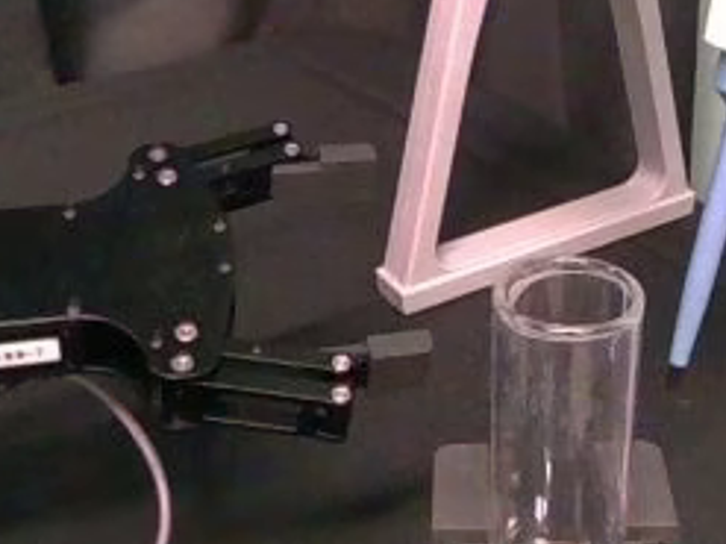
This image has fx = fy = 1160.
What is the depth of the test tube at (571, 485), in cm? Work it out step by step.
Physical size: about 1.6 cm
Edges: (495, 485), (624, 485)
Size in the image = 624 - 495 = 129 px
Depth = focal length * physical size / size in the image = 1160 * 1.6 / 129 = 14.4 cm
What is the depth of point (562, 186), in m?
0.616
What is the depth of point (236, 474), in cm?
41.2
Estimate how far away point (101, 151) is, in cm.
65.9
